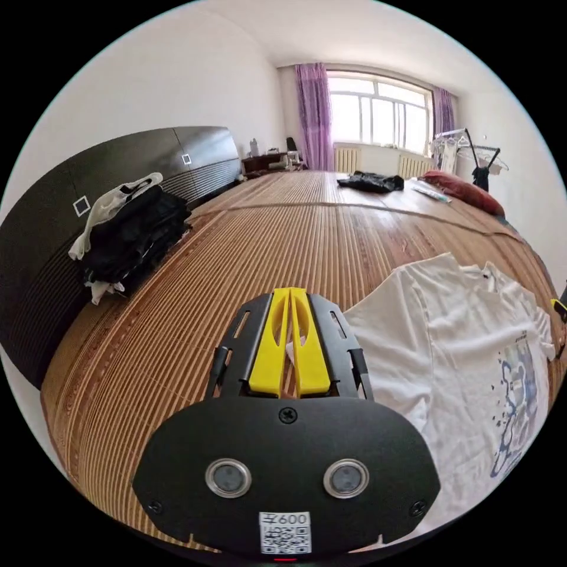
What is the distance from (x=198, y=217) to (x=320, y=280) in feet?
2.392

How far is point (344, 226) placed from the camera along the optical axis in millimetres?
480

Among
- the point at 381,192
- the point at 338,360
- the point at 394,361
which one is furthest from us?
the point at 381,192

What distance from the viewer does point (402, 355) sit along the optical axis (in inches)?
7.81

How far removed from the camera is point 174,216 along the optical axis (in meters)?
0.418

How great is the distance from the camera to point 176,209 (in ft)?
1.372

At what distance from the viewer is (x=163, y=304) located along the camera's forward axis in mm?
331

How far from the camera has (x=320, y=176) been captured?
1076 millimetres

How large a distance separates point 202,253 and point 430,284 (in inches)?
23.72

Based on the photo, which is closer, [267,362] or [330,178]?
[267,362]

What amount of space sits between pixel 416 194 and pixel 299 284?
1098 mm

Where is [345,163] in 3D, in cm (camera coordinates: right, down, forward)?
(117.5, -245.0, 263.6)

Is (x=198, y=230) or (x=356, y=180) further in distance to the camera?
(x=356, y=180)

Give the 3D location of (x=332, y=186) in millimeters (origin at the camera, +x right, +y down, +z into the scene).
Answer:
(260, -572, 824)

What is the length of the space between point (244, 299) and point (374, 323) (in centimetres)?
24.0

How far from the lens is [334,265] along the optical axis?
1.184 feet

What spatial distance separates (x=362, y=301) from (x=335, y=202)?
0.525 metres

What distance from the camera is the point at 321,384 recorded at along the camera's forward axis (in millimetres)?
62

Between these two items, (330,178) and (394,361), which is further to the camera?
(330,178)

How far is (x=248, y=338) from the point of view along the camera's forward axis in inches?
3.27

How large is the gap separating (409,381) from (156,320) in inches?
18.84

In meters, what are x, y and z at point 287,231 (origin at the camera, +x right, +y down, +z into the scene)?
(0.006, -0.171, 0.487)

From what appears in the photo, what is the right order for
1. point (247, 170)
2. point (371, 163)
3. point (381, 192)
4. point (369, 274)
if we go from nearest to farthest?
point (369, 274), point (381, 192), point (247, 170), point (371, 163)
